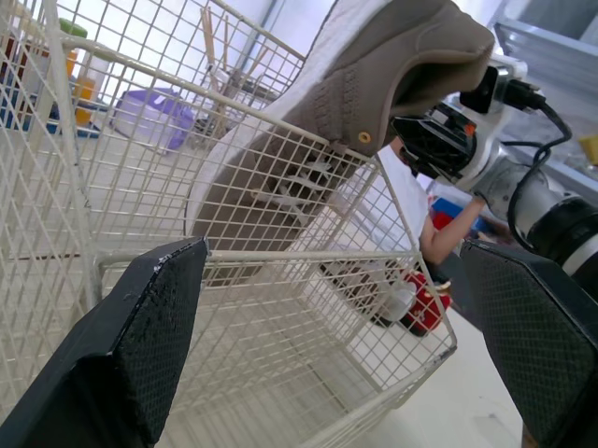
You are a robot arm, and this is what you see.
the spot at (457, 56) depth value ... 228 mm
the spot at (431, 154) depth from viewpoint ... 334 mm
the spot at (333, 392) depth from viewpoint ... 329 mm
farther from viewpoint the spot at (396, 385) vs the spot at (308, 186) ... the spot at (308, 186)
closer to viewer the spot at (435, 126) vs the spot at (308, 69) ... the spot at (308, 69)
